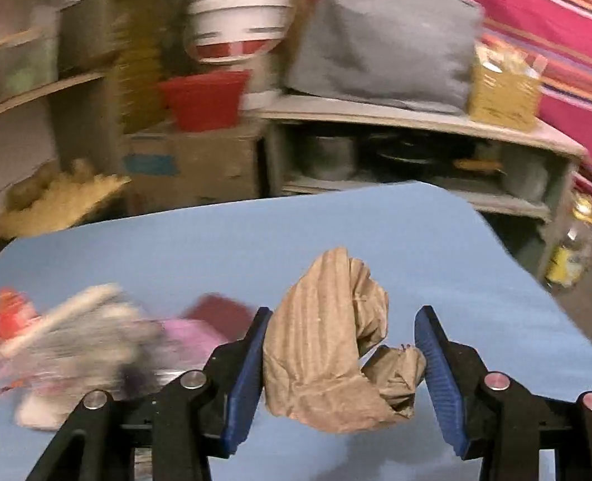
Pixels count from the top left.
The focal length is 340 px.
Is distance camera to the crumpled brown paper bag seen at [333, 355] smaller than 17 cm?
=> Yes
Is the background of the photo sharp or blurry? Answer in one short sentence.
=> The background is blurry.
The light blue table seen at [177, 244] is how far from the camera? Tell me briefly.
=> Roughly 39.5 cm from the viewpoint.
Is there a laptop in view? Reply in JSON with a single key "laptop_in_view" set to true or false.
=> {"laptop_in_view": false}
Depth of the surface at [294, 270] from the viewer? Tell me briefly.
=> About 35.0 cm from the camera.
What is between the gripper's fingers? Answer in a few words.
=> A piece of crumpled brown paper
